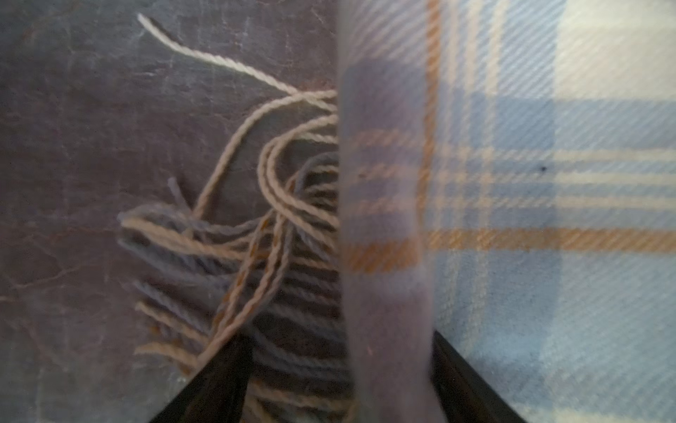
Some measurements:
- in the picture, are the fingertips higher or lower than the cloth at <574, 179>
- Lower.
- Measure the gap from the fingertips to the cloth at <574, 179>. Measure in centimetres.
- 10.3 centimetres.
